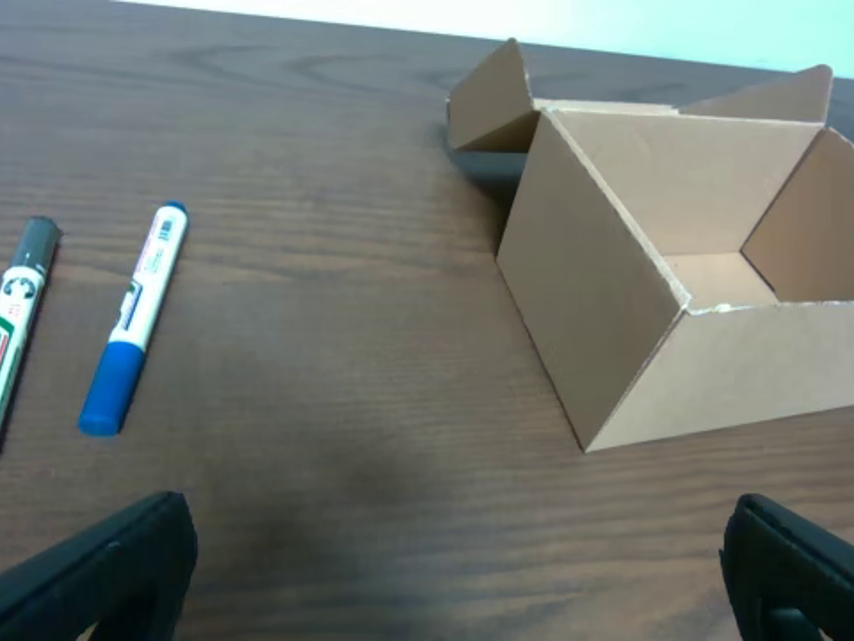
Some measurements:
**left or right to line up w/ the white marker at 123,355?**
The answer is left.

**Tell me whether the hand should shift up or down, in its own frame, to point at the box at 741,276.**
It's down.

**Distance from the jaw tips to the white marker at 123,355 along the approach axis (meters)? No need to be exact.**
Close to 0.14 m.

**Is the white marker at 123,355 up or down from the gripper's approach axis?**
Shift down.

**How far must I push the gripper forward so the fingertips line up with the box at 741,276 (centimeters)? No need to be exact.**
29 cm ahead.

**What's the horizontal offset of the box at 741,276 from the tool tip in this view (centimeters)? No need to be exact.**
Should be 19 cm right.

